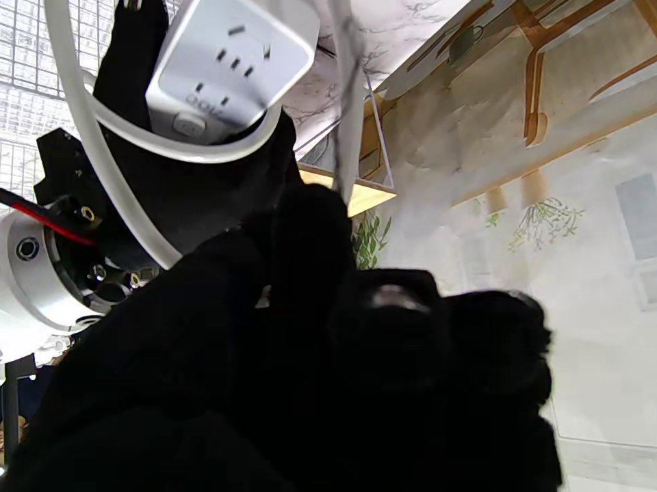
How far does the spot at (76, 35) lie from the point of view of this shot?
A. 15 inches
B. 28 inches
C. 8 inches
D. 4 inches
=> A
Distance between the spot at (131, 94) and the spot at (497, 175) please
A. 11 inches
B. 22 inches
=> B
How long would a straight line from the spot at (426, 121) to the spot at (374, 56) be?
A. 5 inches
B. 11 inches
C. 25 inches
=> B
How much distance separates the camera from the spot at (517, 96)?
A. 48 inches
B. 24 inches
=> B
Tell me how far into the scene the spot at (497, 175) sits, measured from the camera.
A. 3 inches
B. 12 inches
C. 24 inches
D. 6 inches
=> C
How long would a straight line from the spot at (76, 35) to the spot at (517, 96) be?
A. 6 inches
B. 24 inches
C. 11 inches
=> B
Say the depth of the spot at (170, 130).
A. 3 inches
B. 7 inches
C. 14 inches
D. 1 inch
=> B
